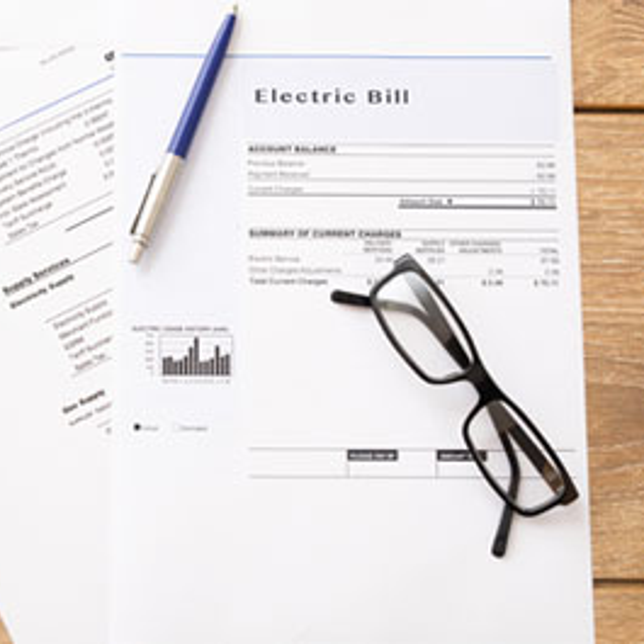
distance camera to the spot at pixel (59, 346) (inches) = 24.4
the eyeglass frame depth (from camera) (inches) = 23.7
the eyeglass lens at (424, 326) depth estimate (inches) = 24.2
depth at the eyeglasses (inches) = 23.7
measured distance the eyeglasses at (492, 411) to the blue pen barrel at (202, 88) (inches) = 7.9
